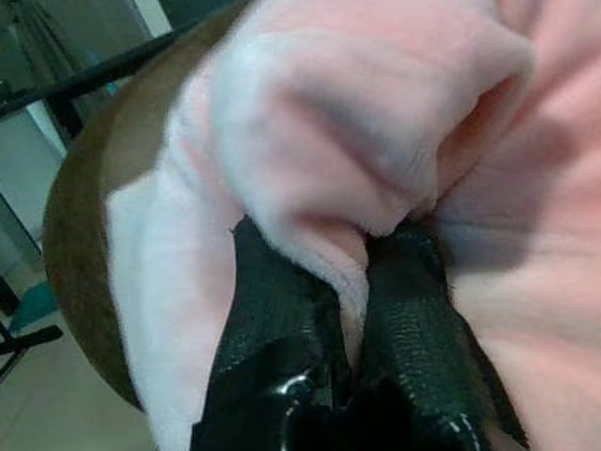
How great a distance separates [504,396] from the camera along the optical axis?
0.206ft

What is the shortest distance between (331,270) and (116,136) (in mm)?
551

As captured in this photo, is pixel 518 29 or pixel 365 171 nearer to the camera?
pixel 365 171

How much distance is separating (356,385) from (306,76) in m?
0.04

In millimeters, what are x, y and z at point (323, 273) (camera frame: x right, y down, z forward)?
(3, 6, 67)

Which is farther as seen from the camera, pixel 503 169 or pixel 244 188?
pixel 503 169

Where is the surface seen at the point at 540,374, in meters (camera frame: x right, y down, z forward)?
(0.034, 0.021, 0.076)

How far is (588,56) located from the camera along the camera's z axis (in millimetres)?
98

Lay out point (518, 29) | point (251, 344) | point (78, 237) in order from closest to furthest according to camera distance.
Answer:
point (251, 344) < point (518, 29) < point (78, 237)

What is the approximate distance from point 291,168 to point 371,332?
22 millimetres

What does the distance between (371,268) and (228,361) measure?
0.072ft

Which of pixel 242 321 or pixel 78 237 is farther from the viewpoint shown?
pixel 78 237

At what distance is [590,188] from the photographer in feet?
0.31

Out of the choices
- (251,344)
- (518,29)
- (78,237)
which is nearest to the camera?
(251,344)

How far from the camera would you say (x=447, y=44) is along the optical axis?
72 millimetres

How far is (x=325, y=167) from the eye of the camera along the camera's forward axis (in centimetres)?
6.7

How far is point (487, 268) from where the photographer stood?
0.306 ft

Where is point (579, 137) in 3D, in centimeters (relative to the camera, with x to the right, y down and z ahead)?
(5.1, -1.6, 9.6)

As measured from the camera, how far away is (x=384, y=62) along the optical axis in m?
0.07

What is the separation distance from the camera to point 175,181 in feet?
0.40

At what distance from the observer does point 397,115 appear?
6.7cm

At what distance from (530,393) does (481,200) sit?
3.6 cm
